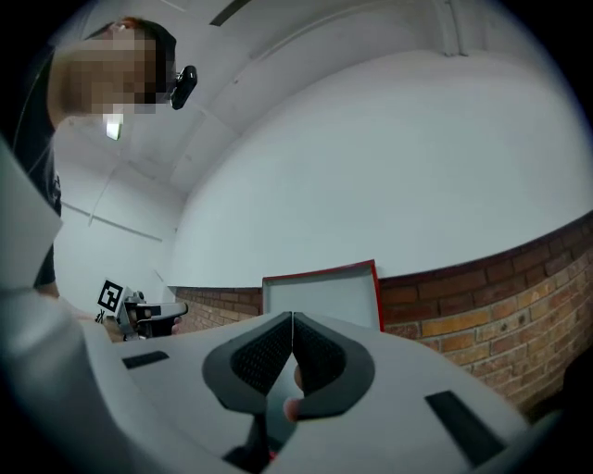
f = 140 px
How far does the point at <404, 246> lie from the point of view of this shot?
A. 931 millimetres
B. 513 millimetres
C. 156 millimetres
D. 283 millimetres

D. 283 millimetres

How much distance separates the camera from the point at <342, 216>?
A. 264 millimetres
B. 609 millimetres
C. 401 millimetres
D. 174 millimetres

C. 401 millimetres

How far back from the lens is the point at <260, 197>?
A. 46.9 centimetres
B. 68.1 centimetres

B. 68.1 centimetres

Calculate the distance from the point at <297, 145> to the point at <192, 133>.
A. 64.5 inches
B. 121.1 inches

A. 64.5 inches

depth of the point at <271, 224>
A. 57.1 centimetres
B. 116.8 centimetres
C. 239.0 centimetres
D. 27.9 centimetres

A. 57.1 centimetres

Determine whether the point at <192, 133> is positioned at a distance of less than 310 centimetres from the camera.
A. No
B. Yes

B. Yes

